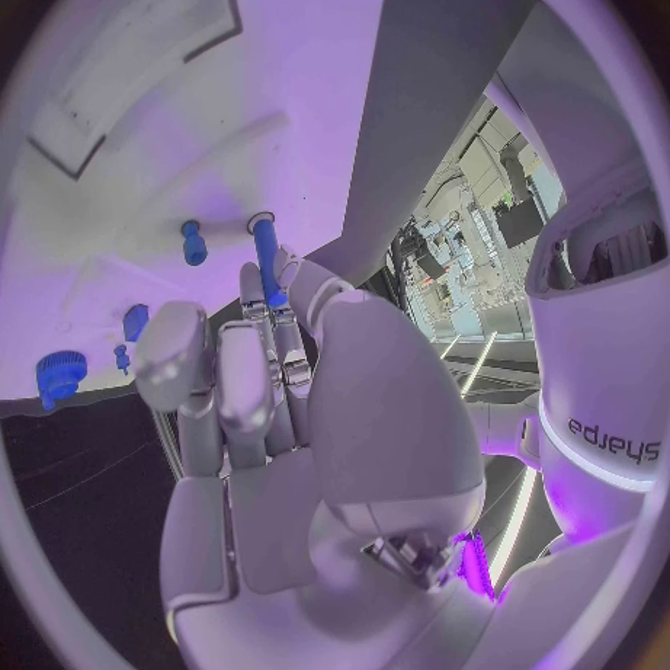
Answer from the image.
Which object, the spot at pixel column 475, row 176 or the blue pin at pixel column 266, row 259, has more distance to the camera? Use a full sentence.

From the camera's viewpoint, the farther of the spot at pixel column 475, row 176 and the blue pin at pixel column 266, row 259 is the spot at pixel column 475, row 176.

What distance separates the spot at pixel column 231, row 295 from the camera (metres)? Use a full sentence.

Measured from the camera, the spot at pixel column 231, row 295 is 0.208 m away.

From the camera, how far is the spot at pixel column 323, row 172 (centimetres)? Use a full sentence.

From the lens, the spot at pixel column 323, row 172 is about 12.7 cm away.

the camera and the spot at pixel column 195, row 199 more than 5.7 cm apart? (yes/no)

Yes

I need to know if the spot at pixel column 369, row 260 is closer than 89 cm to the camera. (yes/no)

Yes

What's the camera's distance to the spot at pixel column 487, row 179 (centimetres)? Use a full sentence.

From the lens, the spot at pixel column 487, row 179 is about 138.0 cm away.

